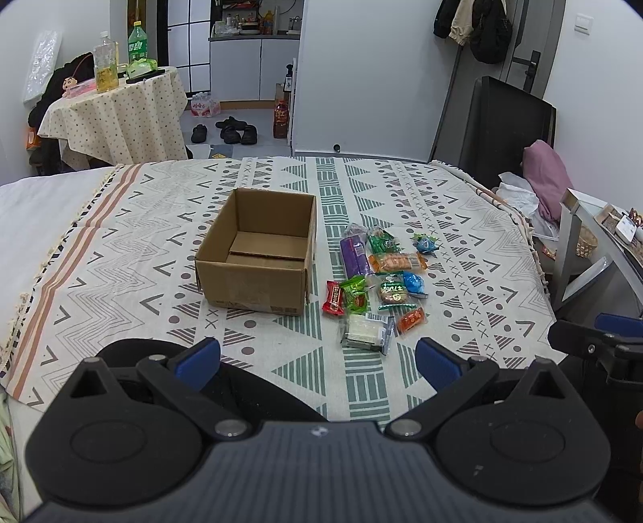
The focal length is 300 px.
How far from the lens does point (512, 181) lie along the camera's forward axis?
2.501 ft

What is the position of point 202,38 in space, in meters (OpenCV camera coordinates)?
(-1.206, -2.381, 2.258)

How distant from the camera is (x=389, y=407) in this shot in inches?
13.98

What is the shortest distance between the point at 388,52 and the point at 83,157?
5.453ft

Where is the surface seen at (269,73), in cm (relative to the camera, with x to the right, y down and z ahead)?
(-44.8, -176.5, 228.8)

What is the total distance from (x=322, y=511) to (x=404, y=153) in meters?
2.01

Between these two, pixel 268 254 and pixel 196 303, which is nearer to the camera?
pixel 196 303

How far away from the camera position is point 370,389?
0.37 meters

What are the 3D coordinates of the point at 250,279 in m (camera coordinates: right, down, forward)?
(-0.086, 0.015, 0.377)

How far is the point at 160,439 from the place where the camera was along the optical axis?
0.163 ft

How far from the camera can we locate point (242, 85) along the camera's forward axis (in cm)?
235.0

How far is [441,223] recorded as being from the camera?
64.9cm

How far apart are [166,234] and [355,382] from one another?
0.45 m

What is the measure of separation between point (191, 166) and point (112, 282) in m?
0.45

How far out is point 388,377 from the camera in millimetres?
384

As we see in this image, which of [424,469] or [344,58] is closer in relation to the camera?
[424,469]

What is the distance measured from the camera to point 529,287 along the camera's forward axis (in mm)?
493

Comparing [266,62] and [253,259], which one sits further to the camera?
[266,62]

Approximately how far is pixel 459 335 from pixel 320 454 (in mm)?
450

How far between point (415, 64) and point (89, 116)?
1.63 meters

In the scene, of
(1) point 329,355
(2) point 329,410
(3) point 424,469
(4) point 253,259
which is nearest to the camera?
(3) point 424,469

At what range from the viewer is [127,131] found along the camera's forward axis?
77.6 centimetres

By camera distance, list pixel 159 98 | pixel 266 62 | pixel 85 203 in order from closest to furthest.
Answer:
1. pixel 85 203
2. pixel 159 98
3. pixel 266 62
